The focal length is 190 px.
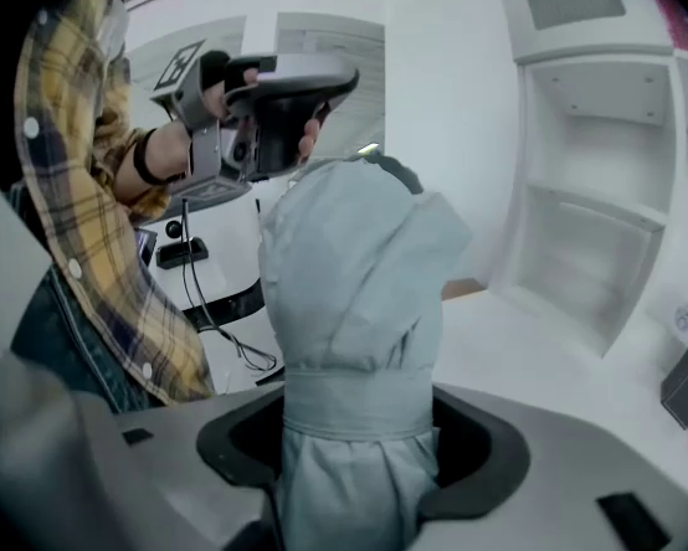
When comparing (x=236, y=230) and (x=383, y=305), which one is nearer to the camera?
(x=383, y=305)

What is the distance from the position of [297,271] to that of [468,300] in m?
0.374

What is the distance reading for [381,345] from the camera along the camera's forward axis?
2.63 inches

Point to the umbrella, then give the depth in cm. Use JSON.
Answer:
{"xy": [352, 288], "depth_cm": 7.3}

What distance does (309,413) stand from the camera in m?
0.068

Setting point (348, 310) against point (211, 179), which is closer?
point (348, 310)

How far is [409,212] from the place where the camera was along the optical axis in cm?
8.1

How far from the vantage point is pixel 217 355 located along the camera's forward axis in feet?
1.847

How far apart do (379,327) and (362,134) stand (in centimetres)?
503.1

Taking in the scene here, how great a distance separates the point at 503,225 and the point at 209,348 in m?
1.066

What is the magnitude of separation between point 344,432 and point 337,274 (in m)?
0.065

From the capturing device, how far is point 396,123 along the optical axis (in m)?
1.008

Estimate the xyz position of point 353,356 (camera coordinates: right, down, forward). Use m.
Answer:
(0.003, 0.030, 0.066)

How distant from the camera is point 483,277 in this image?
0.590m

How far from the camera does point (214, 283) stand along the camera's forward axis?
546mm

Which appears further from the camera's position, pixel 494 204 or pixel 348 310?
pixel 494 204

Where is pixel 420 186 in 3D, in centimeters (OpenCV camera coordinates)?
(28.1, -33.9, 63.8)

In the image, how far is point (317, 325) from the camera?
0.244 feet
